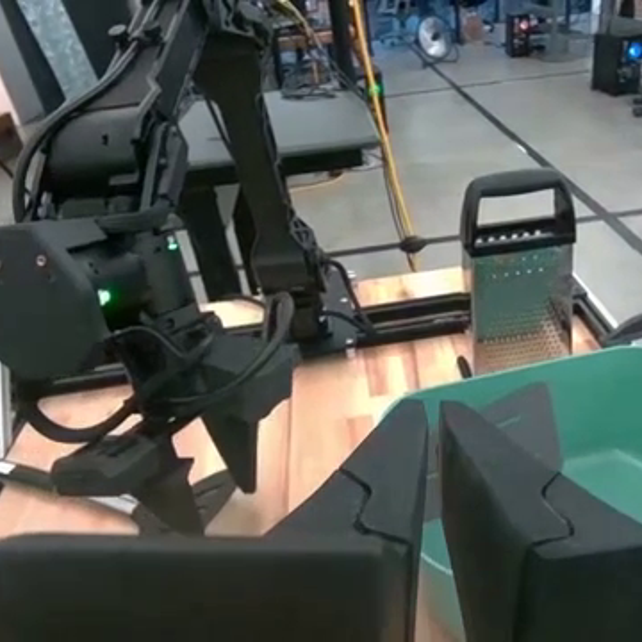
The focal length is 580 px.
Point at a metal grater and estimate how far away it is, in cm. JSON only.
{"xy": [518, 252], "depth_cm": 59.0}
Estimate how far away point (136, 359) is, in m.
0.35
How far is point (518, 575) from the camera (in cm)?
6.3
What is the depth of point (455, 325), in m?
0.77
